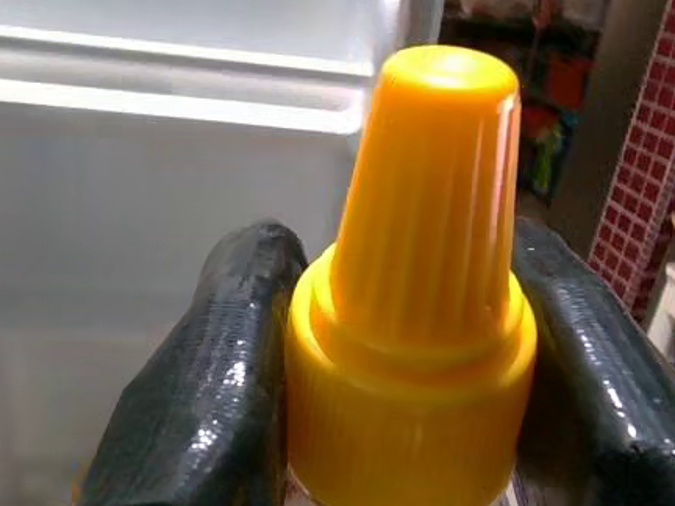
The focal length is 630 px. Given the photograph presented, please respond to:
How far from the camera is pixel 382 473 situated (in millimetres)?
72

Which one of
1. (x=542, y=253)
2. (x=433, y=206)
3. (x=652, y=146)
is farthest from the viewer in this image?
(x=652, y=146)

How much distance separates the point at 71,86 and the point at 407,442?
1.531 feet

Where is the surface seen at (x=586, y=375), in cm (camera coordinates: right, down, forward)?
(2.5, 1.2, 6.5)

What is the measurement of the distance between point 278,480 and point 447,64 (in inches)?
1.84

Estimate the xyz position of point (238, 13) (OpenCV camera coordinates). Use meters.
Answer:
(-0.080, -0.193, 0.500)

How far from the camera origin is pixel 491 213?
0.062m

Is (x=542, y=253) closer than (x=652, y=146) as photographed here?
Yes

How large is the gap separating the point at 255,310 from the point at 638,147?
1.477 m

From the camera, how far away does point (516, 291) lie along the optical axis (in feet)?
0.233

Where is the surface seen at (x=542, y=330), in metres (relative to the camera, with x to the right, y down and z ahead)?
(0.024, 0.009, 0.074)

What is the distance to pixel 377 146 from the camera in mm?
64

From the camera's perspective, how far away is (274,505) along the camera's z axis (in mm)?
66

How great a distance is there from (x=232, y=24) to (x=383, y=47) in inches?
5.19

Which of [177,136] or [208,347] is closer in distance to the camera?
[208,347]

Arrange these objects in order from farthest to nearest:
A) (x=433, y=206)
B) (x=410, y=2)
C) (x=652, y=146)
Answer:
(x=652, y=146)
(x=410, y=2)
(x=433, y=206)

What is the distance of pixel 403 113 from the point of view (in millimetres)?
60

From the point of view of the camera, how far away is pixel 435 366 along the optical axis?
0.065 metres

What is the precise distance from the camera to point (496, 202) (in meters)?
0.062

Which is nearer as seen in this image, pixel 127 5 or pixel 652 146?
pixel 127 5

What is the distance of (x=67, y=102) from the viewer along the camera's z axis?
0.473 metres

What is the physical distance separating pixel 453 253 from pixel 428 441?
2.1 cm
